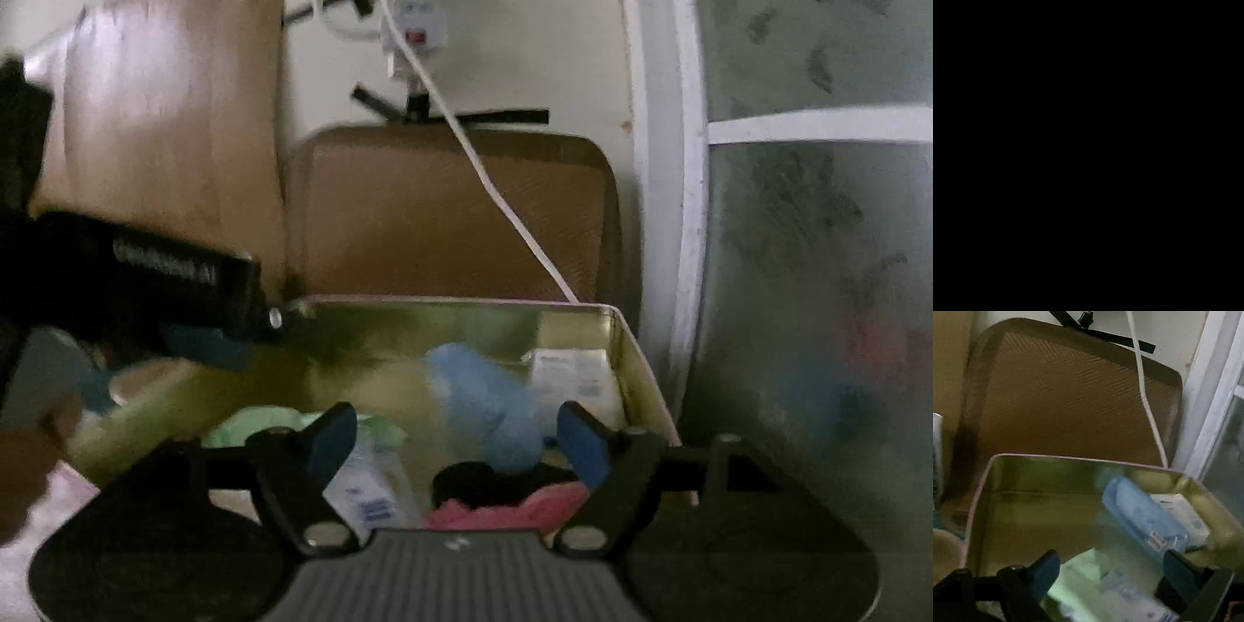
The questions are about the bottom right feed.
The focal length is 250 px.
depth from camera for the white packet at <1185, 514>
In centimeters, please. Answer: Maybe 31.6cm.
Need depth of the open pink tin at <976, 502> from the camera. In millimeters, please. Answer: That's 207mm.
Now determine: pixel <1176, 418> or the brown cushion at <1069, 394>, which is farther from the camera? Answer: Pixel <1176, 418> sits farther back.
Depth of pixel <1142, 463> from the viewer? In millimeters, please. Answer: Depth: 414mm.
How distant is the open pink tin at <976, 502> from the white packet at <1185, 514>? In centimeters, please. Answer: About 26.4cm apart.
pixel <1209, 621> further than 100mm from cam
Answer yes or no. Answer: no
